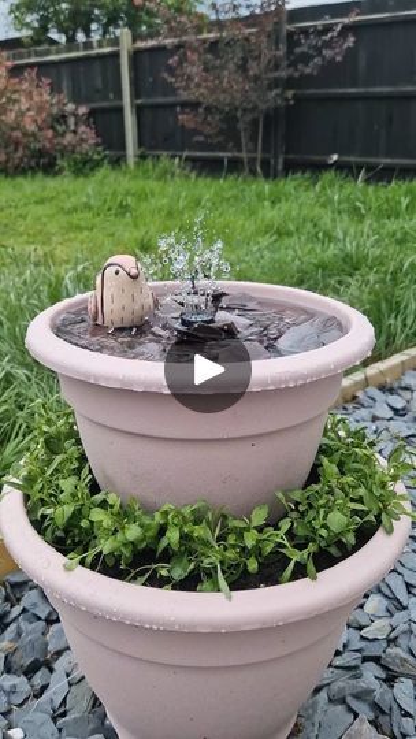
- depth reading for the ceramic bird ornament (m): 1.32
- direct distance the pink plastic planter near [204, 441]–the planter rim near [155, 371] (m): 0.10
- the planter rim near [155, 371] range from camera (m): 1.17
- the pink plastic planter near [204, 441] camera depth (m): 1.20
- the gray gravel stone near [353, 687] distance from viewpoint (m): 1.51
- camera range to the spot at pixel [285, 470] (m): 1.27
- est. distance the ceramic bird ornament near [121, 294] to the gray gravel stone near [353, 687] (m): 0.63
